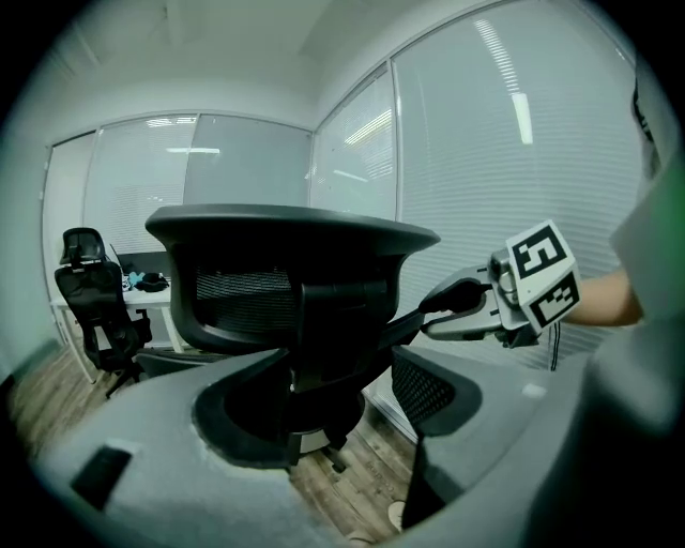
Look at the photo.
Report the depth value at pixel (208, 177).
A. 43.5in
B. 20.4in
A
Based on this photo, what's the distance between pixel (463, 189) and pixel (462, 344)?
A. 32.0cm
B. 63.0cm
B
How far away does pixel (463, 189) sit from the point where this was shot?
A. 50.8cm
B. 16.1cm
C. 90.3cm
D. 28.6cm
A
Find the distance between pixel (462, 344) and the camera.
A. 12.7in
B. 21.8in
B
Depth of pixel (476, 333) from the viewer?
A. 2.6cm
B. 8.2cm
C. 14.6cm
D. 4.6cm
C
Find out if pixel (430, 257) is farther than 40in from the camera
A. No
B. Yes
A
